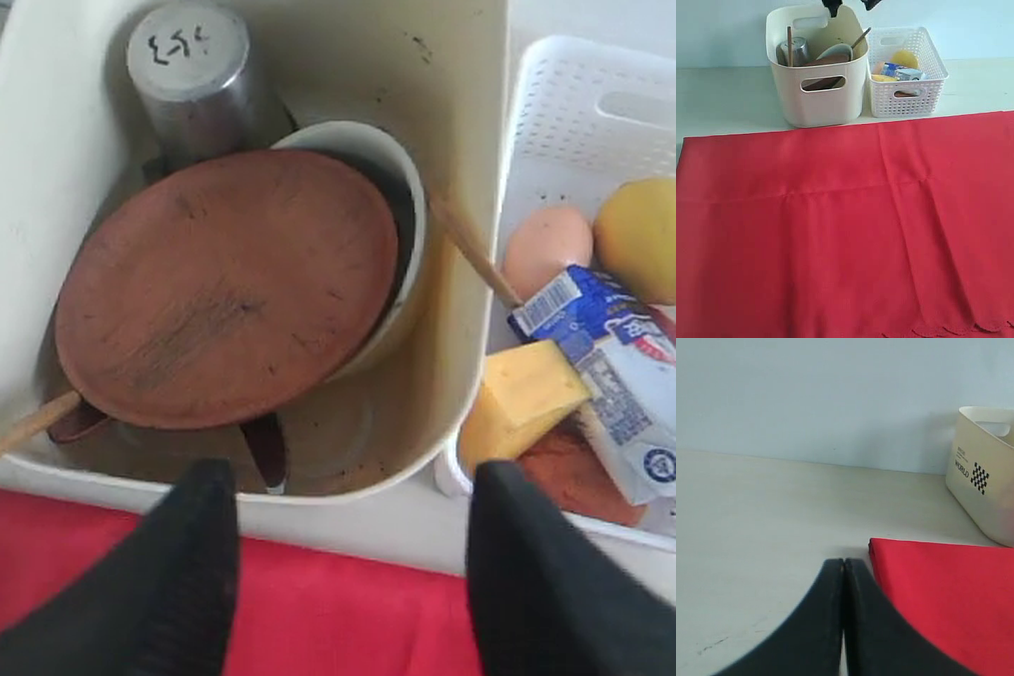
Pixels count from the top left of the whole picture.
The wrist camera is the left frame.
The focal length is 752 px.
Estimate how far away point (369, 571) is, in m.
0.337
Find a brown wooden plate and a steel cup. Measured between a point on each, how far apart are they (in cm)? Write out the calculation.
Brown wooden plate: at (228, 288), depth ≈ 31.8 cm
Steel cup: at (188, 68), depth ≈ 32.9 cm
Gap in the image plane ≈ 9.8 cm
Depth gap = 32.9 - 31.8 = 1.1 cm
Straight-line distance = sqrt(gap in the image plane^2 + depth gap^2) = sqrt(9.8^2 + 1.1^2) = 9.9 cm
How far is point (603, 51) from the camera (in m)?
0.341
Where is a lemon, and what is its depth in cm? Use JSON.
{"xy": [658, 239], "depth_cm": 35.1}
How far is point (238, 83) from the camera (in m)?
0.331
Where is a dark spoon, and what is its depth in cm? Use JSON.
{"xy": [265, 447], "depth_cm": 28.2}
